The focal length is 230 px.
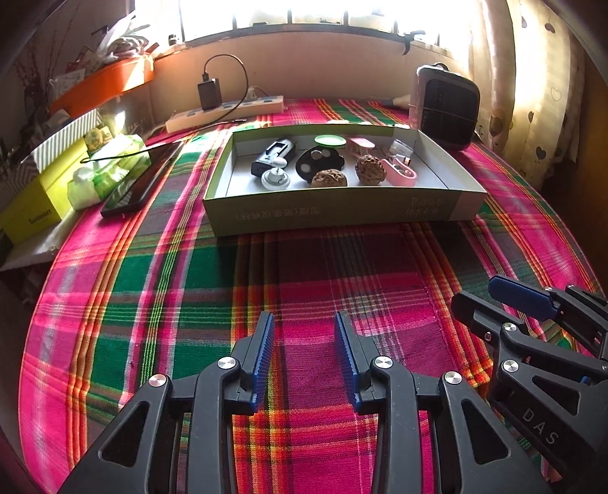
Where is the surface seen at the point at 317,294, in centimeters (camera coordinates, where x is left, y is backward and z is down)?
(-0.8, -14.3, 2.2)

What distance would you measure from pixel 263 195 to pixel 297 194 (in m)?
0.02

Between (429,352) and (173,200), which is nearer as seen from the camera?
(429,352)

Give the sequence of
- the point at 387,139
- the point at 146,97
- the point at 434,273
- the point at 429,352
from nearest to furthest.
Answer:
the point at 429,352 < the point at 434,273 < the point at 387,139 < the point at 146,97

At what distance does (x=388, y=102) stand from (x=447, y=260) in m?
0.50

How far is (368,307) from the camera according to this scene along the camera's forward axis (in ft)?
0.45

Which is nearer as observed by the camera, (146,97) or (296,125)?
(296,125)

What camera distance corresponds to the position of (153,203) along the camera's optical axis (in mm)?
215

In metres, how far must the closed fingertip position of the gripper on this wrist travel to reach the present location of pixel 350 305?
0.03

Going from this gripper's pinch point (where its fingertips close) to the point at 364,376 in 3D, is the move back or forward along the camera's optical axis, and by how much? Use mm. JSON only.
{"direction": "back", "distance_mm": 58}

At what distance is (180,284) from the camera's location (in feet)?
0.49

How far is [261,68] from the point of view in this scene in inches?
17.23

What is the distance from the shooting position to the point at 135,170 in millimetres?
273

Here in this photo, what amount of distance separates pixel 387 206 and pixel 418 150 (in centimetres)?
16.7

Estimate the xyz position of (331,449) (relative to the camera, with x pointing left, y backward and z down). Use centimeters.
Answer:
(-1.3, -8.5, 9.2)

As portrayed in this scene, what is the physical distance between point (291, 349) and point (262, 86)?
60.9 centimetres

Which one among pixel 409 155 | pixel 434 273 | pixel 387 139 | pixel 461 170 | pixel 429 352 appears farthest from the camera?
pixel 387 139

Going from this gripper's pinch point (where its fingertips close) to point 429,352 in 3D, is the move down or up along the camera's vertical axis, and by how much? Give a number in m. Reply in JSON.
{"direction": "down", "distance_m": 0.020}

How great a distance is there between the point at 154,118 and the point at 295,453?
739mm

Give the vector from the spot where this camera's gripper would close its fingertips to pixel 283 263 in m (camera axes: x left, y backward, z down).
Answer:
(0.014, -0.028, -0.032)

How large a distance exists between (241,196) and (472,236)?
19.9 centimetres

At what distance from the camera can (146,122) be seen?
16.85 inches

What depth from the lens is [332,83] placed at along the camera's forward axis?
47.9 cm

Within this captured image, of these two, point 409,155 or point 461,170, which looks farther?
point 409,155

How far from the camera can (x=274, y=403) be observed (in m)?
0.10

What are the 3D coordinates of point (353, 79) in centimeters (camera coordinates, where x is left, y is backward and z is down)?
(-12.9, -47.0, -46.7)

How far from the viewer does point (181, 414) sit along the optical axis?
6.2cm
